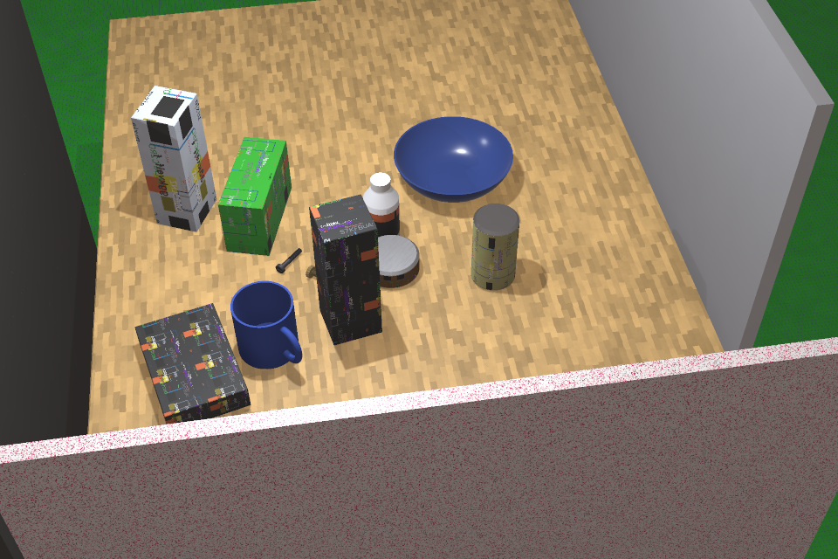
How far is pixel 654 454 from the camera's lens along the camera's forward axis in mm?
1196

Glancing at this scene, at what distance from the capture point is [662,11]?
65.36 inches

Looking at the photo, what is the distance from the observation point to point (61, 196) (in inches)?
88.61

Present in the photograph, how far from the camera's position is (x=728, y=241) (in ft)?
4.955

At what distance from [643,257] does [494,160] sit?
0.975 ft

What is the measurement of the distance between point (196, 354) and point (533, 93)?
80.0cm

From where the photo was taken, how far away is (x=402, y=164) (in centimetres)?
179.8

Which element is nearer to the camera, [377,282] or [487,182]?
[377,282]

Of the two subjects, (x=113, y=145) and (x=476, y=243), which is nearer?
(x=476, y=243)

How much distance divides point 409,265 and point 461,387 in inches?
22.58

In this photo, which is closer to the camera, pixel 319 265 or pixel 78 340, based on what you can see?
pixel 319 265

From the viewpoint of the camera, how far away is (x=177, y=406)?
1.468m

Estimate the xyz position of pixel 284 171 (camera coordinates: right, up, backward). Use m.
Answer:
(-0.211, 0.168, -1.744)

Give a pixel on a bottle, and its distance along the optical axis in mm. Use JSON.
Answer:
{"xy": [383, 204], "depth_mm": 1654}

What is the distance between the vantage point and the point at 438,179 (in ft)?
5.957

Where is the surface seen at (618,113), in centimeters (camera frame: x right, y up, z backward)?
(34.6, 28.7, -193.4)

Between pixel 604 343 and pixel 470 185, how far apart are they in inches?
14.76

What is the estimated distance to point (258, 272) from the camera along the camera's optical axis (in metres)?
1.683
